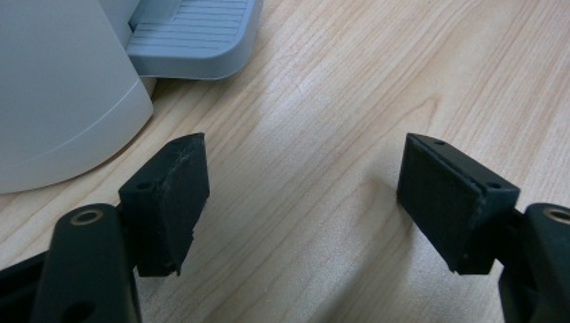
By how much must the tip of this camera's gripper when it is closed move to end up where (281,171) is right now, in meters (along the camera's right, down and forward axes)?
(-0.006, 0.008, 0.000)

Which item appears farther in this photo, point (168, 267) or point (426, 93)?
point (426, 93)

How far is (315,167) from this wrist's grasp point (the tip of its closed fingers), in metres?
0.009

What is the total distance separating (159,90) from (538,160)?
0.154m

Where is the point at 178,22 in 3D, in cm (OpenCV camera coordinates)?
(-3.6, -4.7, 9.8)

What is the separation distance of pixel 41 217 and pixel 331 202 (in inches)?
3.94

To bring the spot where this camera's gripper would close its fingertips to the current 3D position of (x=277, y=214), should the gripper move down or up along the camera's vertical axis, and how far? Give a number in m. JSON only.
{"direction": "down", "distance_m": 0.023}

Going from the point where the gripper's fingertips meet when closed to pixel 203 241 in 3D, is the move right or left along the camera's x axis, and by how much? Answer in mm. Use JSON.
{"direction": "left", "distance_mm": 32}

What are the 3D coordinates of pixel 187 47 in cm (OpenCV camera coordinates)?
(-3.1, -3.6, 9.3)

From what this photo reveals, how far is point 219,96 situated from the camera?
4.81 inches

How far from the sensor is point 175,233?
7.2cm

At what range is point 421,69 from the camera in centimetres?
13.0

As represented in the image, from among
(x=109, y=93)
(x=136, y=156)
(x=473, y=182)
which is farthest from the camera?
(x=136, y=156)

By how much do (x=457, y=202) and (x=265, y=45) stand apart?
0.105 m

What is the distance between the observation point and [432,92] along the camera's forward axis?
0.409 feet

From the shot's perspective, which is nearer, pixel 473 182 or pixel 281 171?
pixel 473 182

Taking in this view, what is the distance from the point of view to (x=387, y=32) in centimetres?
14.0

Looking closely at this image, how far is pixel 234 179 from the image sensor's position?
0.348 ft

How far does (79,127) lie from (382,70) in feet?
0.386

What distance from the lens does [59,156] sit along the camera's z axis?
9.3 cm

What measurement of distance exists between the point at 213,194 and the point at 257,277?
0.032 m

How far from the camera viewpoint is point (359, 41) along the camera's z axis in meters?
0.137

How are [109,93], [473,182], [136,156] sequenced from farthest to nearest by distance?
1. [136,156]
2. [109,93]
3. [473,182]

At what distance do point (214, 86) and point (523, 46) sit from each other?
145mm

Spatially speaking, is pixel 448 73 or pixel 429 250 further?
pixel 448 73

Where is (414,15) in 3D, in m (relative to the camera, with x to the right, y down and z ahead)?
(0.065, -0.073, 0.145)

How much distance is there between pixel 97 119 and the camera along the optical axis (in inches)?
3.62
